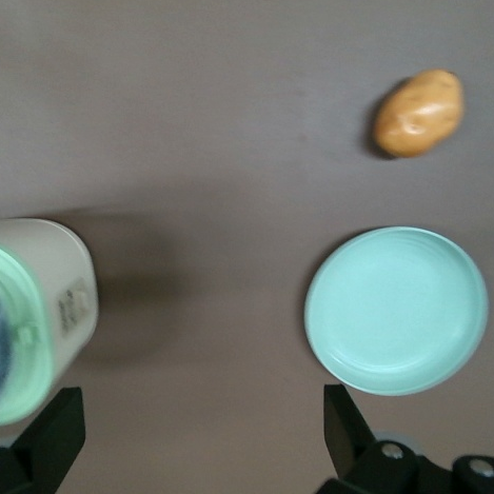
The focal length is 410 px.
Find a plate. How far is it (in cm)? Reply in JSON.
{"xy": [395, 314], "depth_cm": 46.8}
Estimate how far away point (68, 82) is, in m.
0.434
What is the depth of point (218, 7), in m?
0.417
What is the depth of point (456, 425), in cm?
50.6
